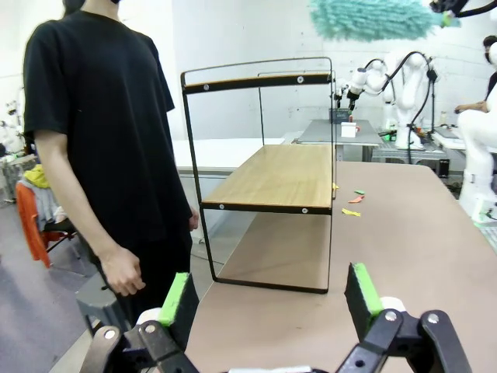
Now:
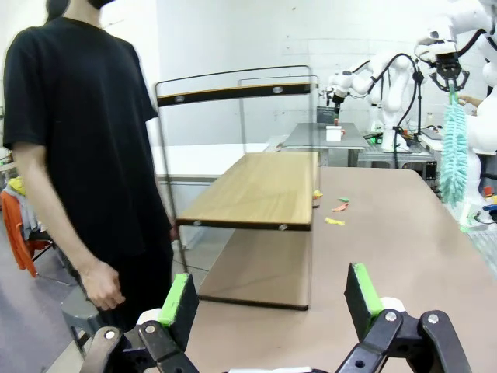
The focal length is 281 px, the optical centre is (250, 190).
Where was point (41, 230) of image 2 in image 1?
[56, 221]
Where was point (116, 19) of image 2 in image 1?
[131, 15]
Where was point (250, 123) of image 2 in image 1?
[265, 120]
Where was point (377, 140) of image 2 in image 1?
[391, 137]
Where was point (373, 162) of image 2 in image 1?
[387, 158]
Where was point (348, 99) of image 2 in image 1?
[363, 96]
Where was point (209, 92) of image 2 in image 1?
[236, 81]
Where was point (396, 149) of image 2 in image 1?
[410, 147]
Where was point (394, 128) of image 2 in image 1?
[408, 126]
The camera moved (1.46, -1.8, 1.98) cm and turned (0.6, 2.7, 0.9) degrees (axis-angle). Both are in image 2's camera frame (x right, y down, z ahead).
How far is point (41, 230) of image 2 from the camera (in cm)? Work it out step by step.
Match in image 1: (56, 221)
Lens distortion: too large to triangulate
Estimated depth ≈ 161.9 cm
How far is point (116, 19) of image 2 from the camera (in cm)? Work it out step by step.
Match in image 1: (131, 15)
Lens distortion: too large to triangulate
Estimated depth ≈ 256.7 cm
